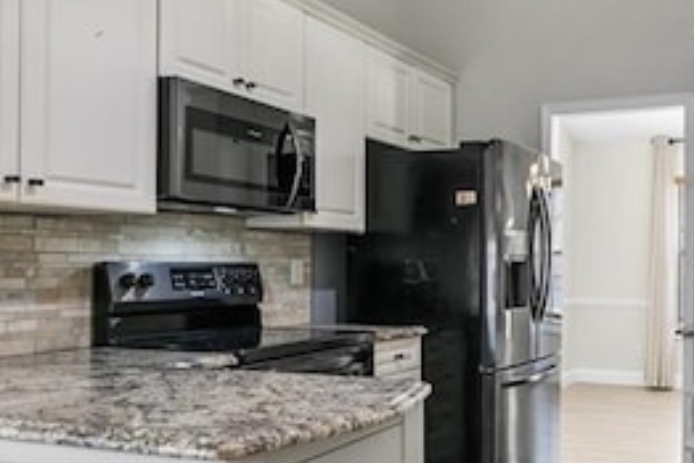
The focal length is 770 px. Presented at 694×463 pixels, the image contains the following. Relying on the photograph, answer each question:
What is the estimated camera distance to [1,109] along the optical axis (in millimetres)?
2308

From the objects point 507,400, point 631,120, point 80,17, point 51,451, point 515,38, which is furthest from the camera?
point 631,120

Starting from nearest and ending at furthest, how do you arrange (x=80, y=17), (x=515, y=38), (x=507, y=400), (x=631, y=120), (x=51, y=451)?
(x=51, y=451) → (x=80, y=17) → (x=507, y=400) → (x=515, y=38) → (x=631, y=120)

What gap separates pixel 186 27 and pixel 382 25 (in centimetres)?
212

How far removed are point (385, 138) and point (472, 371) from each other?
1.29 meters

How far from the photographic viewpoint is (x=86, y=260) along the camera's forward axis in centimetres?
293

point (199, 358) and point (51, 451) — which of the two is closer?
point (51, 451)

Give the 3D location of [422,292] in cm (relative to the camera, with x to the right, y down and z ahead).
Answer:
(39, 30, 374)

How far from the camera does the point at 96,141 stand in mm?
2557

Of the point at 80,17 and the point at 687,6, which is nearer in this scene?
the point at 80,17

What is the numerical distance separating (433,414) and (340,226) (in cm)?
99

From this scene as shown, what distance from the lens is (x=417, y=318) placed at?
12.3ft

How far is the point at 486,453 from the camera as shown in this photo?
3490mm

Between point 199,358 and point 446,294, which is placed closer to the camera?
point 199,358

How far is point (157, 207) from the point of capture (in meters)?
2.76

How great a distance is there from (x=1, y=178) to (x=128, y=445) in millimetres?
1166

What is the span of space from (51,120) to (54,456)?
3.98 ft

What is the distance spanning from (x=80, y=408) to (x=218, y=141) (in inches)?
56.4

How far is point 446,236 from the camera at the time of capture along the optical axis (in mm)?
3648

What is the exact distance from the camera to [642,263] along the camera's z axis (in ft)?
24.0

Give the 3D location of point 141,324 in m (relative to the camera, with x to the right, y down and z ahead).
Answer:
(-0.70, 0.34, 3.02)

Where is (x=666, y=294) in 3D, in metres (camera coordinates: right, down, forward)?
(3.12, 0.62, 7.02)

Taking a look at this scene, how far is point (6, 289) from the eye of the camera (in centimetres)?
267
